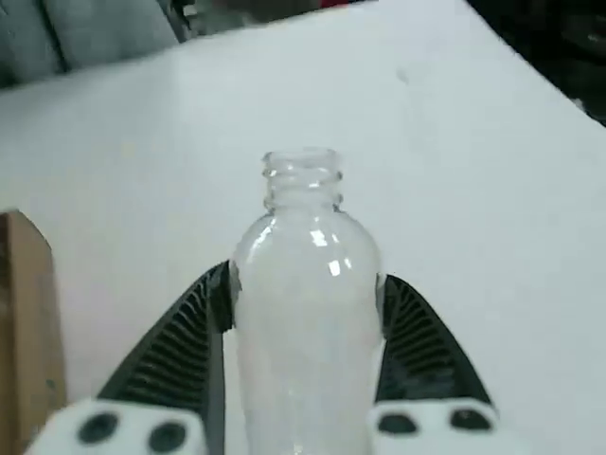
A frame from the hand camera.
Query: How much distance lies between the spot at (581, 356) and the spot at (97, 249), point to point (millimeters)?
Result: It's about 352 millimetres.
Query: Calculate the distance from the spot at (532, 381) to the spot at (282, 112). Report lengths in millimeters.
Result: approx 297 millimetres
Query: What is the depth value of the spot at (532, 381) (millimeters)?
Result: About 287 millimetres.
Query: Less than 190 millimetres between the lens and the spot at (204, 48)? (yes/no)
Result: No
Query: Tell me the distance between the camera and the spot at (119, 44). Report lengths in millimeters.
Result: About 431 millimetres.
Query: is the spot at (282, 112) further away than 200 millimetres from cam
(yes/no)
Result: Yes
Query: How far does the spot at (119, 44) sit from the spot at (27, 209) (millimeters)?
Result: Best guess: 201 millimetres.
